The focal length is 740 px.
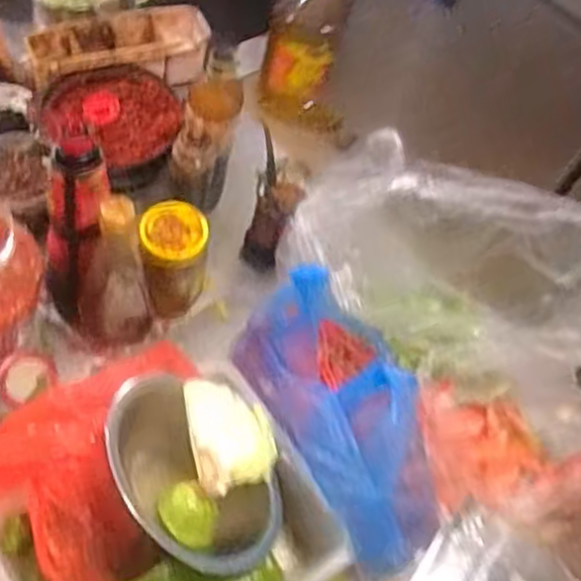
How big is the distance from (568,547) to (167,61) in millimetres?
756

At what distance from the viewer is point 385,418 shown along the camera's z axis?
24.54 inches

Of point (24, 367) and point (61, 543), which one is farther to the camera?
point (24, 367)

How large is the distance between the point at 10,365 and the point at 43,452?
0.225 metres

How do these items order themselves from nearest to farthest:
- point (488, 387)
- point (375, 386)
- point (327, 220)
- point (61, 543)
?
point (61, 543)
point (375, 386)
point (327, 220)
point (488, 387)

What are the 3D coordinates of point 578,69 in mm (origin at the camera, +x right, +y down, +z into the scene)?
(535, -423, 1503)

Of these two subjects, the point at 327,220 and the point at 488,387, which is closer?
the point at 327,220

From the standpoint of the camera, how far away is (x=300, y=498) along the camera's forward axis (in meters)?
0.698

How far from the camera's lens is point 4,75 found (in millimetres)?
959

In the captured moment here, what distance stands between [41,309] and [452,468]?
46.6cm

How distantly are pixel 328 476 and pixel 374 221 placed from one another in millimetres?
254

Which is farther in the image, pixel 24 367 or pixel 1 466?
pixel 24 367

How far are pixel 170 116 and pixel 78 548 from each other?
1.911 feet

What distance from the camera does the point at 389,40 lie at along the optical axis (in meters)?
1.845

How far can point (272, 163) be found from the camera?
826 mm

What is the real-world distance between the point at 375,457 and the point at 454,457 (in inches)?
6.21

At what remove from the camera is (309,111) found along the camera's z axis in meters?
2.084

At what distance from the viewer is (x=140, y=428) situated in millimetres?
636

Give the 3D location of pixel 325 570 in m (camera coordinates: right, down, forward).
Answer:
(0.024, 0.227, 0.629)

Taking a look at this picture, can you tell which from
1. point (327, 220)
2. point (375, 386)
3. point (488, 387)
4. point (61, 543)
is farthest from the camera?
point (488, 387)

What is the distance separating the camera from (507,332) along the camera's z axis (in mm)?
775

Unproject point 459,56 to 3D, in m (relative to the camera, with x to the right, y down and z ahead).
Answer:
(0.377, -0.540, 1.770)

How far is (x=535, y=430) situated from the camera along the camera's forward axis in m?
0.810
